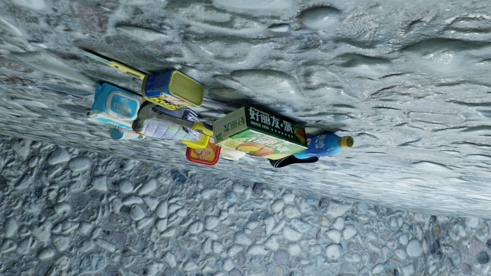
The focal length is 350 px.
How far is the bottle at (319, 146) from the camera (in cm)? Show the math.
Opposite edges: (294, 153), (348, 147)
Actual size ≈ 14.8 cm
Size in pixels = √((348 − 294)² + (153 − 147)²) = 54 px
Distance = focal length × actual size / size in pixels = 350 × 14.8 / 54 = 95.9 cm
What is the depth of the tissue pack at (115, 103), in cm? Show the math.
Opposite edges: (94, 98), (137, 115)
Actual size ≈ 11.6 cm
Size in pixels = √((137 − 94)² + (115 − 98)²) = 46 px
Distance = focal length × actual size / size in pixels = 350 × 11.6 / 46 = 88.3 cm
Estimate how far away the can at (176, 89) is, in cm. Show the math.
Opposite edges: (142, 94), (202, 85)
Actual size ≈ 12.7 cm
Size in pixels = √((202 − 142)² + (94 − 85)²) = 61 px
Distance = focal length × actual size / size in pixels = 350 × 12.7 / 61 = 72.9 cm
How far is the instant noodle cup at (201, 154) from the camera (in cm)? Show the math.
Opposite edges: (186, 150), (220, 150)
Actual size ≈ 12.3 cm
Size in pixels = 220 − 186 = 34 px
Distance = focal length × actual size / size in pixels = 350 × 12.3 / 34 = 126.6 cm
